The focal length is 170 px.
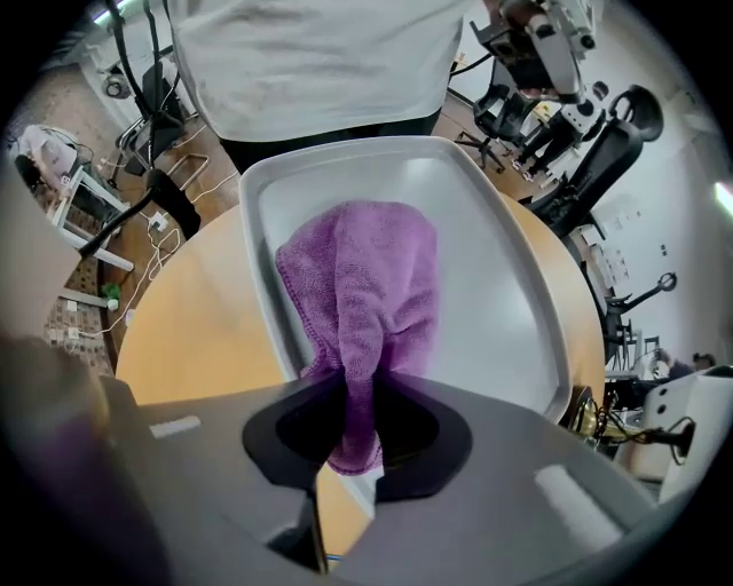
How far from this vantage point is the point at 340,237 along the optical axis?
0.106 metres

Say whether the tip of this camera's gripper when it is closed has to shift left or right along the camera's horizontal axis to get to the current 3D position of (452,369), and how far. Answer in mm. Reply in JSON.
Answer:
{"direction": "right", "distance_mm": 72}

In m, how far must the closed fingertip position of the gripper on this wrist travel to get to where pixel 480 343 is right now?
0.102

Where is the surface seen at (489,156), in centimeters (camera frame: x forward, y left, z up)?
(125.4, -124.6, 132.4)

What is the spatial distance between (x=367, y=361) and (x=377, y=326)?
0.067 ft

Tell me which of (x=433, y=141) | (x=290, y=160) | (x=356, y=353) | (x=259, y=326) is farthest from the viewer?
(x=433, y=141)

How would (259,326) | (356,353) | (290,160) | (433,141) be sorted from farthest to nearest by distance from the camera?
(433,141)
(290,160)
(259,326)
(356,353)

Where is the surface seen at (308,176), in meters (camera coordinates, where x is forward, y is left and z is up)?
(0.142, 0.054, 0.105)

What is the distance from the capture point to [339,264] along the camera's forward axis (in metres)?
0.103

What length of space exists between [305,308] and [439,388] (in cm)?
8.6

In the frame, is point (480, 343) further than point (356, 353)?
Yes

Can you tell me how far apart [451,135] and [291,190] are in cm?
215.0

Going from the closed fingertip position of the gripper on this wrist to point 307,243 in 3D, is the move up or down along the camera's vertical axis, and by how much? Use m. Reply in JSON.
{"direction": "up", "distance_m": 0.082}

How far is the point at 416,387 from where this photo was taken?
0.073 metres

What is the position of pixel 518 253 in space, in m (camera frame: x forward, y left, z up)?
(0.149, -0.165, 0.037)

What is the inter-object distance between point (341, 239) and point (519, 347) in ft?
0.598

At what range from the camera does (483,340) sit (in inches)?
4.82

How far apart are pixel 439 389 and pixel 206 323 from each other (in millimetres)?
165

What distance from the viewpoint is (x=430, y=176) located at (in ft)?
0.521

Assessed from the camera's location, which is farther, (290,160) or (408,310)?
(290,160)

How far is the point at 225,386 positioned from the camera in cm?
9.7

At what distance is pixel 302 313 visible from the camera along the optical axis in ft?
0.337

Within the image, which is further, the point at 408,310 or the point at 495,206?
the point at 495,206

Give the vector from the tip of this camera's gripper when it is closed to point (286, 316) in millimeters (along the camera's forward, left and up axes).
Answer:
(8, 48, 33)

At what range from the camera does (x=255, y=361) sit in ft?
0.346

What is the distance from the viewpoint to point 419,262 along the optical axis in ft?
0.376

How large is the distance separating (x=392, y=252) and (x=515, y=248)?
0.152 m
